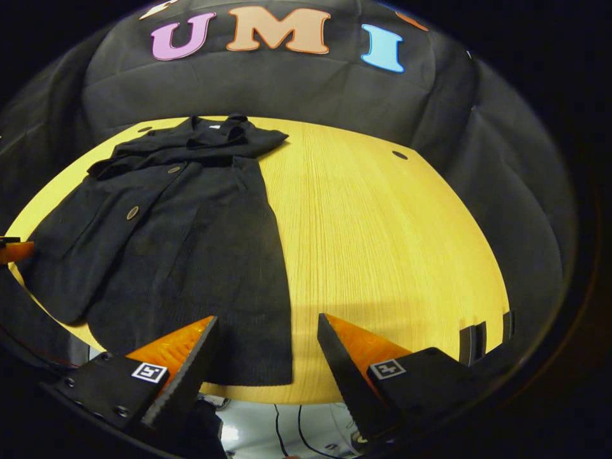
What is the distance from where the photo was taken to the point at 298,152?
389mm

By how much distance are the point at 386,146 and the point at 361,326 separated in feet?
2.081

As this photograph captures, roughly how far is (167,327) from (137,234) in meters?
0.115

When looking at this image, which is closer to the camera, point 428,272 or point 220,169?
point 428,272

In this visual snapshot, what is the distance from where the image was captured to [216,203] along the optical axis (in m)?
0.220

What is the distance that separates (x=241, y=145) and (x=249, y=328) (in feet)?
0.963

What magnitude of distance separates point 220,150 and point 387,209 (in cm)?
26.2

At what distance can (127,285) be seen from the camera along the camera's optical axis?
0.407 feet

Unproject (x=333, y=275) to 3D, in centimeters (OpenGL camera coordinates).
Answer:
(2.6, -4.6, -18.7)

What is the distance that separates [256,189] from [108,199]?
0.195m

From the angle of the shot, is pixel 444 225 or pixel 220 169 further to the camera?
pixel 444 225

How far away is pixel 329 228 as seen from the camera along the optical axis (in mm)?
233

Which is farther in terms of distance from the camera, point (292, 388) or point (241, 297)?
point (241, 297)

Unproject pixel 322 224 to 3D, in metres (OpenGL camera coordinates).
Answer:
(0.019, 0.007, -0.235)

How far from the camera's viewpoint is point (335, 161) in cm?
38.7

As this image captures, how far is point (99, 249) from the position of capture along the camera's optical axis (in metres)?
0.130

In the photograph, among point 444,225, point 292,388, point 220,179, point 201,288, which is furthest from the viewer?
point 444,225

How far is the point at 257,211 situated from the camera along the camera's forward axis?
0.732ft

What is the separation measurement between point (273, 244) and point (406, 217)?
0.697 ft

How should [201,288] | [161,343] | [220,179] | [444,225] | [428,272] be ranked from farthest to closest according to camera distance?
[444,225] > [220,179] > [428,272] > [201,288] > [161,343]

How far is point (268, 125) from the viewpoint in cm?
52.2

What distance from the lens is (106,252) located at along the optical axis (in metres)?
0.132

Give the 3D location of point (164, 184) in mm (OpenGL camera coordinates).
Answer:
(-172, 70, -215)
